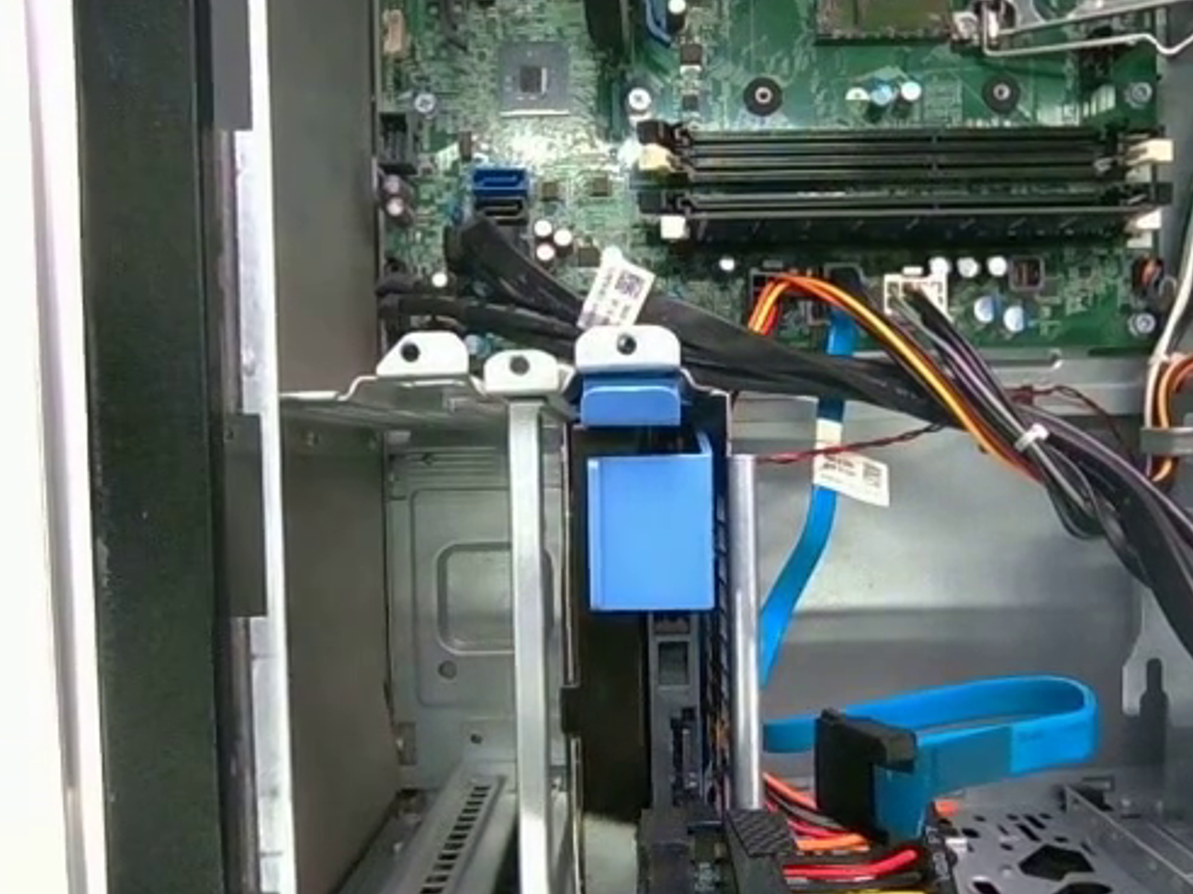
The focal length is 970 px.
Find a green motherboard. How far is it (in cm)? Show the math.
Pixel: (788, 15)
Opposite edges: (382, 120), (1155, 120)
Size in pixels = 1155 − 382 = 773 px
Actual size ≈ 24.2 cm
Depth = focal length × actual size / size in pixels = 970 × 24.2 / 773 = 30.4 cm
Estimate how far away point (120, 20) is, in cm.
14.3
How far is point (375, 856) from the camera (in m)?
0.267
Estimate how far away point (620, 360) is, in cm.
15.9
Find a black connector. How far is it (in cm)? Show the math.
Pixel: (854, 749)
Opposite edges: (843, 821), (871, 720)
Size in pixels = √((871 − 843)² + (821 − 720)²) = 105 px
Actual size ≈ 2.0 cm
Depth = focal length × actual size / size in pixels = 970 × 2.0 / 105 = 18.5 cm
